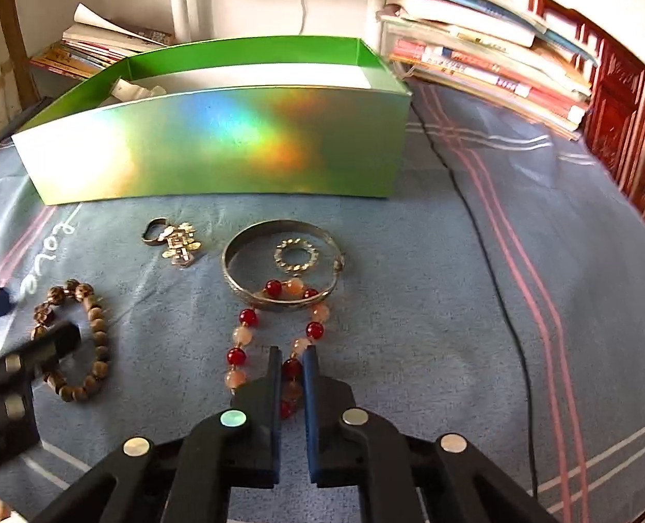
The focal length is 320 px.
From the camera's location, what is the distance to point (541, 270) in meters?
0.172

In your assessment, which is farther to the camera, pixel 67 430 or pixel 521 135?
pixel 521 135

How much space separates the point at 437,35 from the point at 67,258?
0.442 metres

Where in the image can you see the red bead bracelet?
[277, 338]

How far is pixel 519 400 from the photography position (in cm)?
11.7

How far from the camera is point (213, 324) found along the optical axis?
0.450 ft

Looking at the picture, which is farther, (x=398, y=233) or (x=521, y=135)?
(x=521, y=135)

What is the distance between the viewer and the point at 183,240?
158mm

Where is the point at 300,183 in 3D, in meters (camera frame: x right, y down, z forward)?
(-0.013, -0.048, 0.191)

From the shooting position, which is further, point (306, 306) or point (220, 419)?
point (306, 306)

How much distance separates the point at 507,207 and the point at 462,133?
0.118m

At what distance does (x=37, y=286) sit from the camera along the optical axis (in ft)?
0.460

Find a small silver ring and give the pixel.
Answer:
(297, 254)

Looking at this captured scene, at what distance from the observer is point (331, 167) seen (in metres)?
0.182

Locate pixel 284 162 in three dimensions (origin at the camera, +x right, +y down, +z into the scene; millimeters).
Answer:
(-21, -58, 179)

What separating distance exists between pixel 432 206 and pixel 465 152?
0.101 meters

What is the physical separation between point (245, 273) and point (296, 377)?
62 mm

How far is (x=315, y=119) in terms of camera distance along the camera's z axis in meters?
0.158

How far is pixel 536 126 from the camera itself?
305mm

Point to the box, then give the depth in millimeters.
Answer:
[214, 152], 171 millimeters
